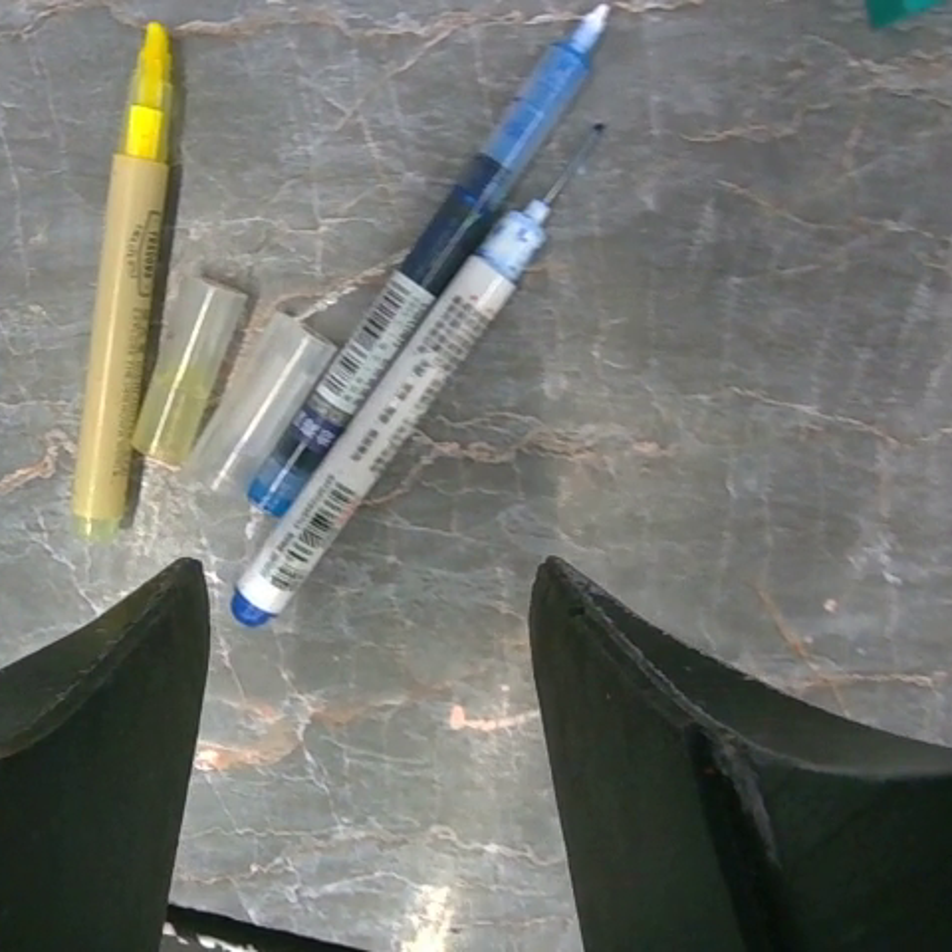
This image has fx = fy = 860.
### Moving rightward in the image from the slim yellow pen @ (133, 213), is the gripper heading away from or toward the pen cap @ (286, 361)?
toward

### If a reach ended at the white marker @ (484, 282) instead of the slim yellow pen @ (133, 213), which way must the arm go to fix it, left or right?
left

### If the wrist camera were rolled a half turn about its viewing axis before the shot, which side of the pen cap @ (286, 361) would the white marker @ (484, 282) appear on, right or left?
left

